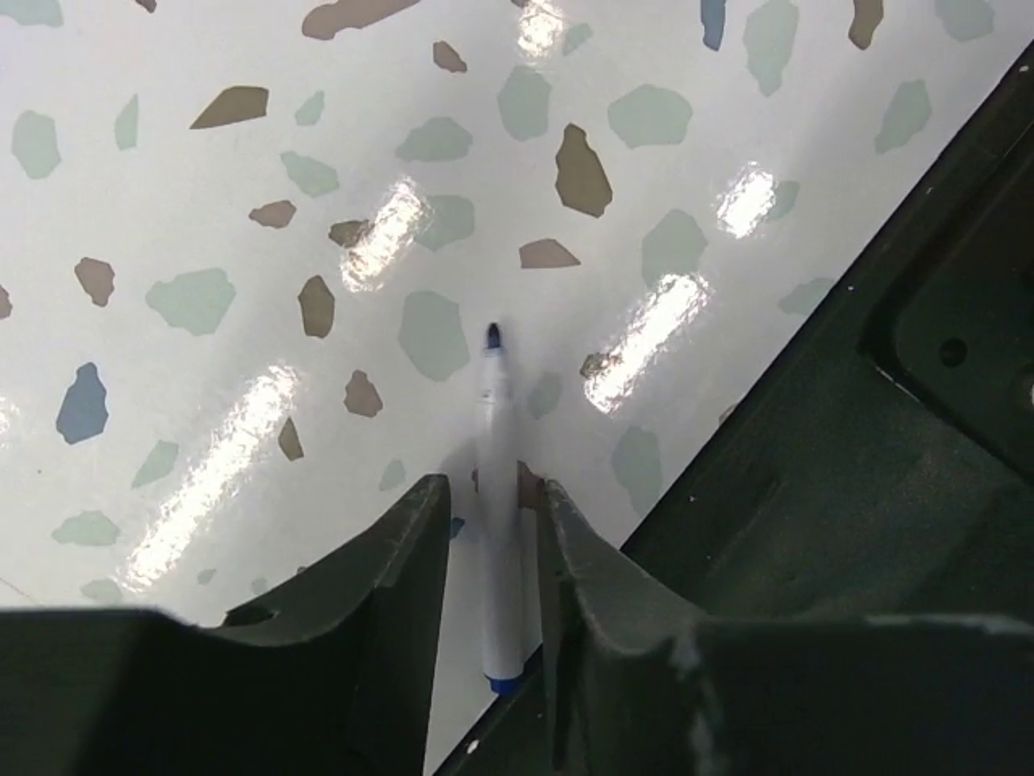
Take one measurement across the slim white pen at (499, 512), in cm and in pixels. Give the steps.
True span ≈ 8.9 cm
Opposite edges: (495, 324), (504, 694)
Span in the image = √((504 - 495)² + (694 - 324)²) = 370 px
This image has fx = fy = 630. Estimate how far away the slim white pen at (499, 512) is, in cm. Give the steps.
Distance = focal length × true span / span in the image = 630 × 8.9 / 370 = 15.2 cm
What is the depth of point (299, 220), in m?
0.14
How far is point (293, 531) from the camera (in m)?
0.15
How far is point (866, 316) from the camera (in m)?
0.14
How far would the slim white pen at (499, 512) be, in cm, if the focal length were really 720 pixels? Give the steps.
Distance = focal length × true span / span in the image = 720 × 8.9 / 370 = 17.3 cm
